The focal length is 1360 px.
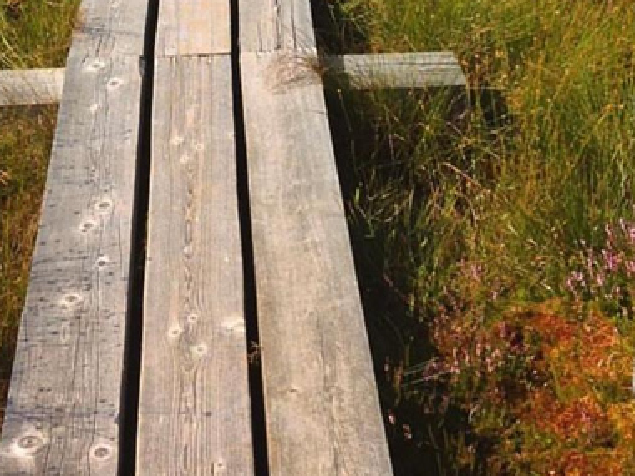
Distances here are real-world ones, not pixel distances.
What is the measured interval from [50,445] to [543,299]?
1.69 m

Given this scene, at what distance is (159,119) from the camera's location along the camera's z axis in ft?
14.4

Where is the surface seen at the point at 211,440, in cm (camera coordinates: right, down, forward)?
(-23, 45, 300)

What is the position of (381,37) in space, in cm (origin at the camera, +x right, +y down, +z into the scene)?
(25, -80, 540)

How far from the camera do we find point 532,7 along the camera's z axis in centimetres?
536

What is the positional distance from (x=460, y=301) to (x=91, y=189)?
1131 millimetres

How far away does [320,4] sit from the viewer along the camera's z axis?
5.81m

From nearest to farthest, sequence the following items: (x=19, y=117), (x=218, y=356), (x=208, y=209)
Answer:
(x=218, y=356), (x=208, y=209), (x=19, y=117)

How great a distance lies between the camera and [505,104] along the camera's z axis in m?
4.93

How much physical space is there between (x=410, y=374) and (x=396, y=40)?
201 cm

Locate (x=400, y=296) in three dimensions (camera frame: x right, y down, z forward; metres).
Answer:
(0.24, 0.17, 4.00)

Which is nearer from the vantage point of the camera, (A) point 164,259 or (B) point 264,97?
(A) point 164,259

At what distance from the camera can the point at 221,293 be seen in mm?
3489

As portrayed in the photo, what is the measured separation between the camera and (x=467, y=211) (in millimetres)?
4407

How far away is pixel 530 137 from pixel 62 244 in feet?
5.63

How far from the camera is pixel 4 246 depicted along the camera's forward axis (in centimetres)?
415

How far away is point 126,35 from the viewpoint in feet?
16.3

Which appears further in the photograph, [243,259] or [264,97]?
[264,97]

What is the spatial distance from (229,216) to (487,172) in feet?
3.80

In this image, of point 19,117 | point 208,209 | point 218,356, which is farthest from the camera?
point 19,117

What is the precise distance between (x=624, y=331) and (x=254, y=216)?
1.09m

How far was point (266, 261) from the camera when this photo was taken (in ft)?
11.9
